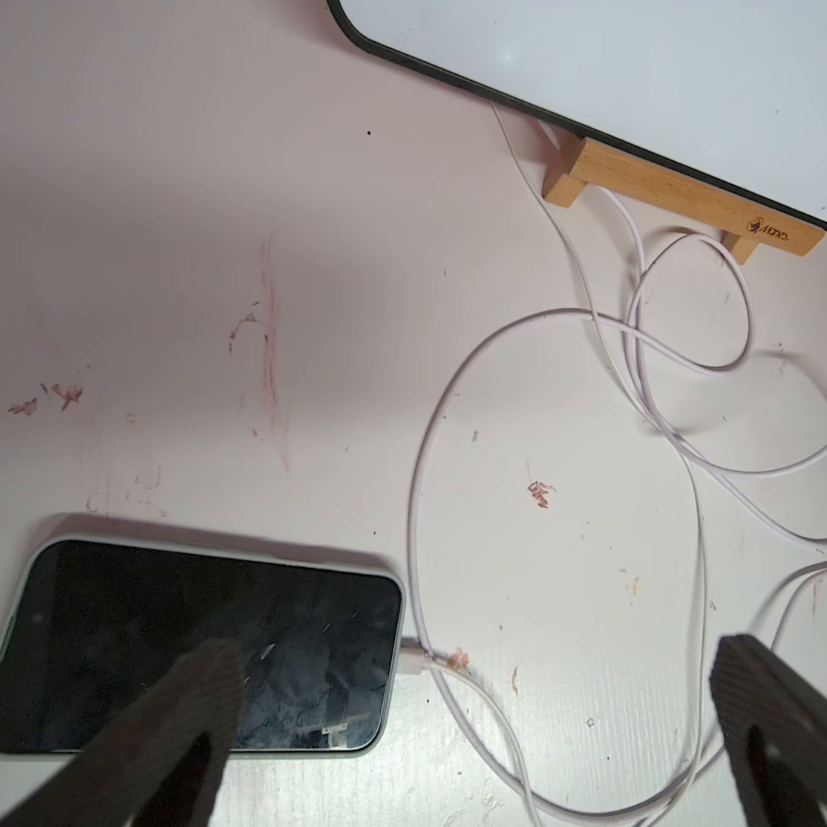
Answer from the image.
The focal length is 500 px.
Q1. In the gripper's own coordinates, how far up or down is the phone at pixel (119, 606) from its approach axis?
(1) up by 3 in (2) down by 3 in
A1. 2

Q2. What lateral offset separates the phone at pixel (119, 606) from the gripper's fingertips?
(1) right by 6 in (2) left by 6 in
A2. 2

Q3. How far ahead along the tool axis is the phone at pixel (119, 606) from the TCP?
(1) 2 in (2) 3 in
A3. 2

